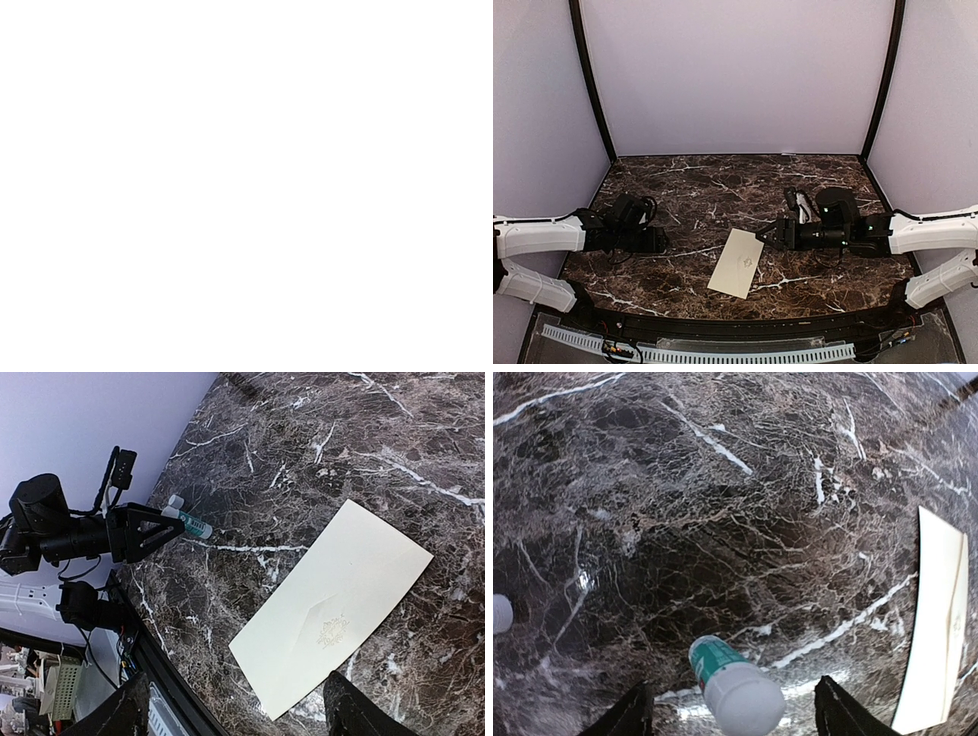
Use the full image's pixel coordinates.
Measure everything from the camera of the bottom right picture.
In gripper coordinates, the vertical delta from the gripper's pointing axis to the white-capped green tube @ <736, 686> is 0.025 m up.
